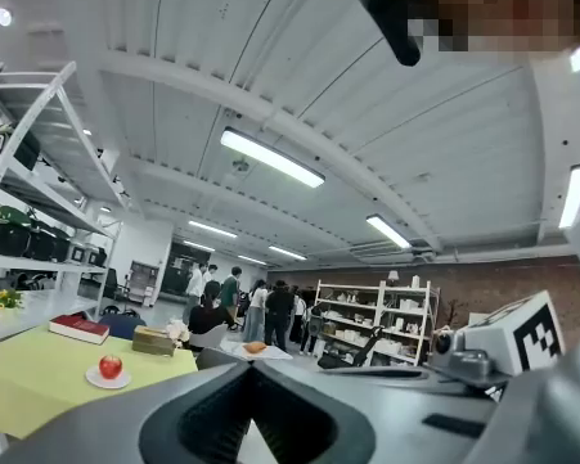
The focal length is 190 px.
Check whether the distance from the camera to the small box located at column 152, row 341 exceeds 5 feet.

nope

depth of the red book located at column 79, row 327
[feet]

1.6 feet

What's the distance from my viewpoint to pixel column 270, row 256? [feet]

18.1 feet

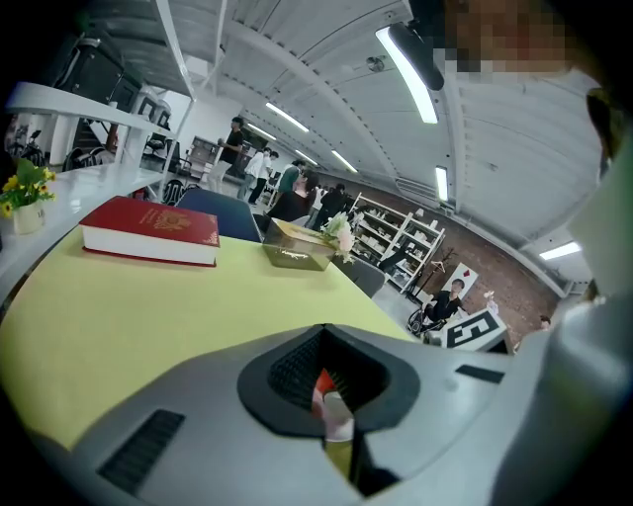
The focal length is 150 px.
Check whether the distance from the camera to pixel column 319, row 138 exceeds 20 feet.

nope

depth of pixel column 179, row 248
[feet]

0.7 feet

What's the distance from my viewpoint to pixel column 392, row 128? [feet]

7.0 feet

